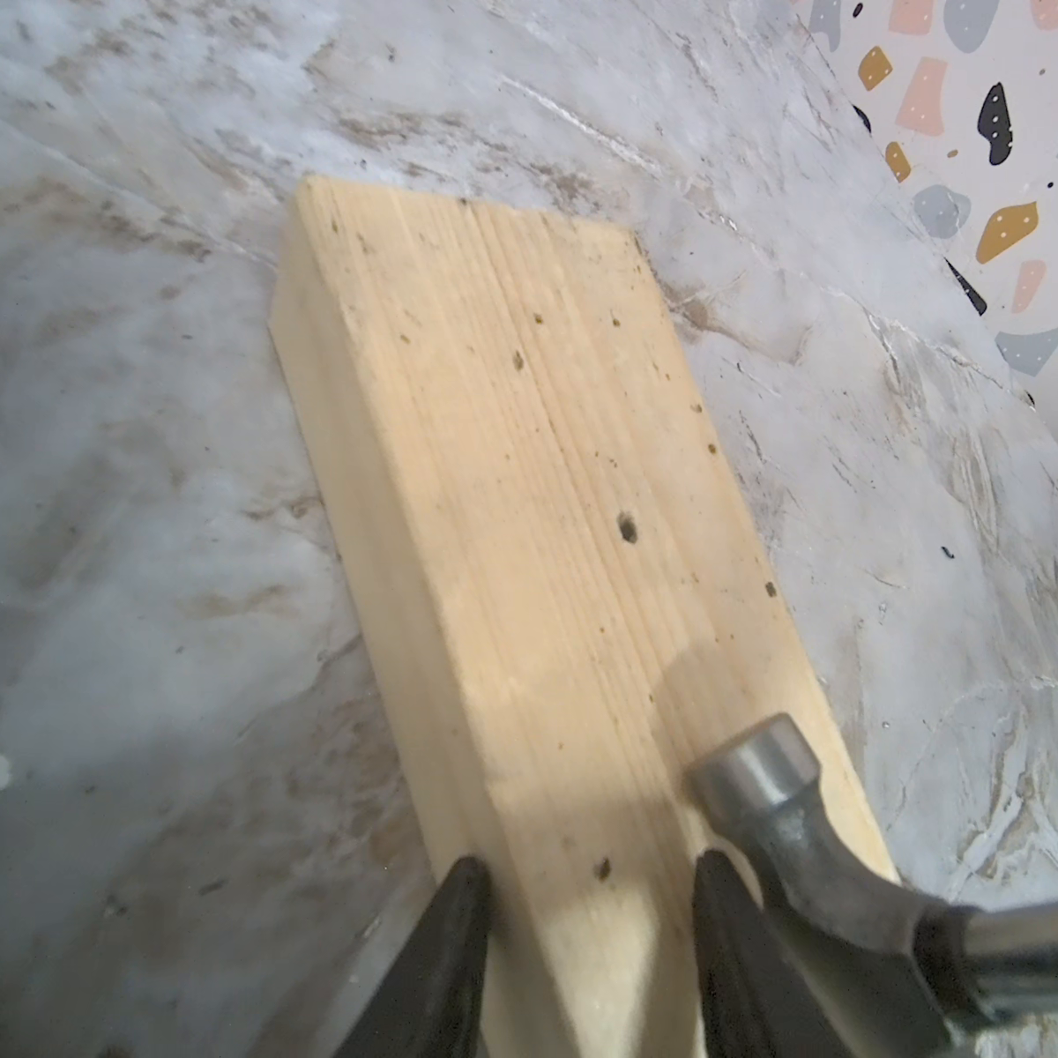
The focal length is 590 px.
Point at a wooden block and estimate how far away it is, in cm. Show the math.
Position in the image: (573, 607)
Opposite edges: (451, 198), (693, 966)
Apparent size = √((693 − 451)² + (966 − 198)²) = 805 px
Physical size ≈ 13.3 cm
Depth = focal length × physical size ÷ apparent size = 590 × 13.3 ÷ 805 = 9.7 cm
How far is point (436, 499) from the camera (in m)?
0.096
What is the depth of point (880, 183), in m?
0.362
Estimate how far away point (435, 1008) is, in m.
0.066
